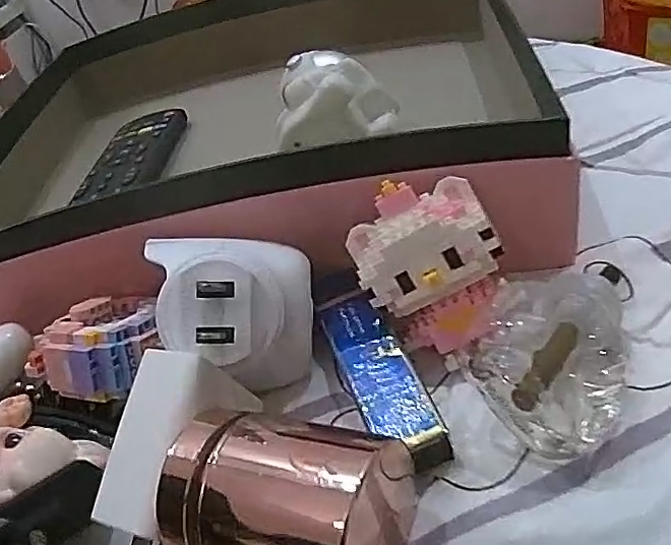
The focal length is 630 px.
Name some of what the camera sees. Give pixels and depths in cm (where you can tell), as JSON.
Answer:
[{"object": "rose-gold canister", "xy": [294, 516], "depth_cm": 12.5}, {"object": "blue box", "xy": [380, 375], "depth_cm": 18.0}, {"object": "clear bottle", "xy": [553, 369]}, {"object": "white plug adapter", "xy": [229, 321], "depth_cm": 16.8}, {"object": "white charger block", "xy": [148, 434], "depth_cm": 15.3}, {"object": "doll", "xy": [2, 450], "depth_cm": 16.8}]

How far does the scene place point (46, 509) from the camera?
0.144m

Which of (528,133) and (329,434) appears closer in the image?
(329,434)

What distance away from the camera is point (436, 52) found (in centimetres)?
36.5

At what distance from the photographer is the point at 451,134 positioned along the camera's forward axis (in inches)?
7.37

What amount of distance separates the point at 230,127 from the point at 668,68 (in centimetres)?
25.2

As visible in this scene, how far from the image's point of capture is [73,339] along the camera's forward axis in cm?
19.1

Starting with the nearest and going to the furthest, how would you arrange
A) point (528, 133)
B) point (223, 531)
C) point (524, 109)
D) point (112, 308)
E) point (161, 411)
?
point (223, 531), point (161, 411), point (528, 133), point (112, 308), point (524, 109)

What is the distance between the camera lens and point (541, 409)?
0.155 metres

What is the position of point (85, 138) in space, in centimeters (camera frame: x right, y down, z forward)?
(-16.7, -9.7, 39.8)

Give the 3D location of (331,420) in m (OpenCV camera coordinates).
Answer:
(-0.001, 0.045, 0.188)

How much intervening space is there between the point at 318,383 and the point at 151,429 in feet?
0.209

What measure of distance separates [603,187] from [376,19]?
204 millimetres

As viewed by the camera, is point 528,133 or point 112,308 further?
point 112,308

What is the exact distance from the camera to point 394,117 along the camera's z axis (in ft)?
0.839

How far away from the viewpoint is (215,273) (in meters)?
0.171

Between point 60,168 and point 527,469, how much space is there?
1.100 feet

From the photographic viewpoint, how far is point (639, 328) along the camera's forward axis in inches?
7.28
